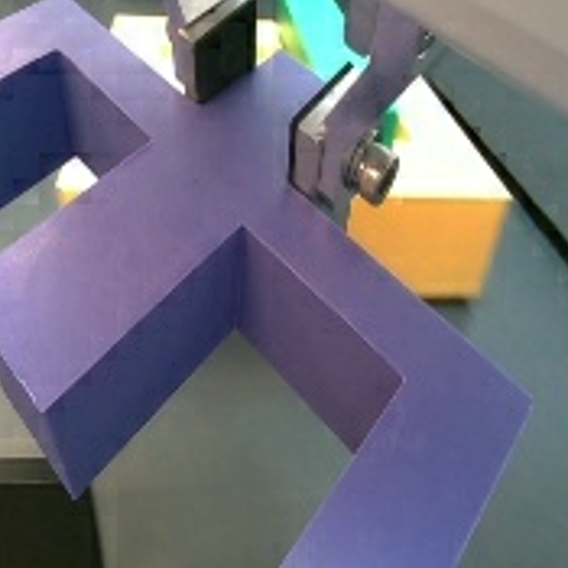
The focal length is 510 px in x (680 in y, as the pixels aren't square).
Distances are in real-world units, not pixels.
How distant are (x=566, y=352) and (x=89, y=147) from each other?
10.23 inches

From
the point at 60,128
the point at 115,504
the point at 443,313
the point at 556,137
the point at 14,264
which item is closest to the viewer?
the point at 14,264

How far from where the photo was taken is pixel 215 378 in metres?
0.25

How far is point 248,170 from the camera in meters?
0.12

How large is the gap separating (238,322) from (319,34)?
23.9cm

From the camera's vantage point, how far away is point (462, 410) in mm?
100

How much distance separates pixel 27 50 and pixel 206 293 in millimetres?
80

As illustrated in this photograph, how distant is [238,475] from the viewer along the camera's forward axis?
21.2 cm

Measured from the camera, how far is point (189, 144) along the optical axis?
0.417ft

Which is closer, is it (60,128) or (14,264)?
(14,264)

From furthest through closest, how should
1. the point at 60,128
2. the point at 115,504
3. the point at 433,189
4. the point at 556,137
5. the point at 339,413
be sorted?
the point at 556,137, the point at 433,189, the point at 115,504, the point at 60,128, the point at 339,413

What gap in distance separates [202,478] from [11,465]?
8.2 centimetres

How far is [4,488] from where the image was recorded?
0.14 metres

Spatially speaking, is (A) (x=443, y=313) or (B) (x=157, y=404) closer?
(B) (x=157, y=404)

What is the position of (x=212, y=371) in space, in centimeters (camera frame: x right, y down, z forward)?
(-3.6, 3.3, 24.9)

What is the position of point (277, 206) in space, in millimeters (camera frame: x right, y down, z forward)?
(-2, -14, 120)

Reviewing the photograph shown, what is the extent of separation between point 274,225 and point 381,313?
2.8cm

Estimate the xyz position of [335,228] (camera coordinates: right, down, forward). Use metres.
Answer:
(0.012, -0.010, 0.120)

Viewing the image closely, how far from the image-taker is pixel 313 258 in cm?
11.4

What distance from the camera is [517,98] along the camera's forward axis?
0.43m

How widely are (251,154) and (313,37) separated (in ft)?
0.73

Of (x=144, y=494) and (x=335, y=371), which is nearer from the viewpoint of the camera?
(x=335, y=371)

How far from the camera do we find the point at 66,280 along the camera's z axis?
0.10 m
